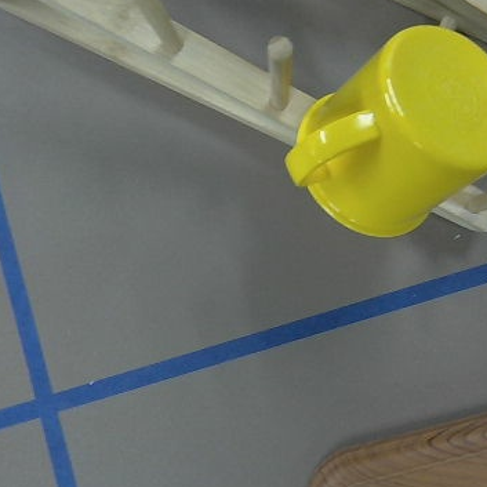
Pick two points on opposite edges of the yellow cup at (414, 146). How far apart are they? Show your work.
Physical size ~ 6.2 cm
Edge pixels: (354, 75), (453, 192)
Size in pixels = sqrt((453 - 354)**2 + (192 - 75)**2) = 153 px
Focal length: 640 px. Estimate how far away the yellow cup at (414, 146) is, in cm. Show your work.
Depth = focal length * physical size / size in pixels = 640 * 6.2 / 153 = 25.9 cm
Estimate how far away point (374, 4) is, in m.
0.365
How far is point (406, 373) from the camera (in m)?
0.342
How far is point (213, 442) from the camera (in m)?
0.341
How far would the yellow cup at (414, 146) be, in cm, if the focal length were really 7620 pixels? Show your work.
Depth = focal length * physical size / size in pixels = 7620 * 6.2 / 153 = 308.8 cm
